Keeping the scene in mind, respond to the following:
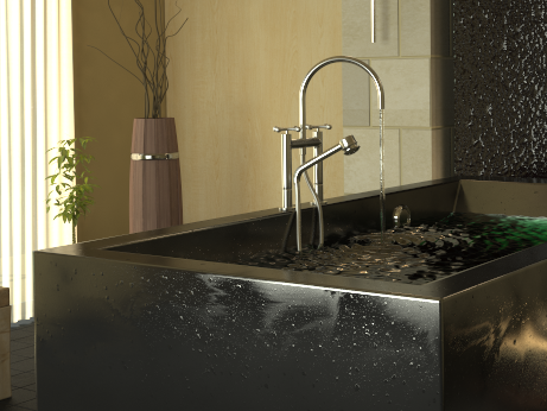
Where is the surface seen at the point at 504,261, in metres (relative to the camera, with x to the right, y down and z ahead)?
(0.48, 0.12, 2.19)

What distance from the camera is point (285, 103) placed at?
5.38m

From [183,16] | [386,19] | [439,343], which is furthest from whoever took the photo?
[183,16]

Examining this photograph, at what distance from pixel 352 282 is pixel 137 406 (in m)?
0.61

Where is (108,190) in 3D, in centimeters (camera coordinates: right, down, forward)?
(-86, -8, 558)

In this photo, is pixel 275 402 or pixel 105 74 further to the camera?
pixel 105 74

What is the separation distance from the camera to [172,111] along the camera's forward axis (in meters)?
5.85

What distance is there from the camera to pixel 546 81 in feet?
13.7

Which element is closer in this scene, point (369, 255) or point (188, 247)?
point (188, 247)

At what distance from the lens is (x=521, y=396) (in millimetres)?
2132

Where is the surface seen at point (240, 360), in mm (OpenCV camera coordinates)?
(-65, 306, 2133)

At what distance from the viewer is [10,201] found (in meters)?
5.03

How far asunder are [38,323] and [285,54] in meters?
3.09

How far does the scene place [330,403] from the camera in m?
2.01

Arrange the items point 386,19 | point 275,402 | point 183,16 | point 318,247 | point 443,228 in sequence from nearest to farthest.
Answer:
point 275,402
point 318,247
point 443,228
point 386,19
point 183,16

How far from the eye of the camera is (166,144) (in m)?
4.76

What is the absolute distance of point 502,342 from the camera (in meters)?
2.05

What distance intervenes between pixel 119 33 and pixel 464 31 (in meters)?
2.02

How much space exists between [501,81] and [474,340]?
2.54 metres

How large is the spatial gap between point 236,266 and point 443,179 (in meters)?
1.92

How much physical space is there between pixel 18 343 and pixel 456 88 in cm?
221

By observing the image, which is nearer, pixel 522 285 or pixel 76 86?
pixel 522 285

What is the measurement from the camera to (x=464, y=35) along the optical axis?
4380mm
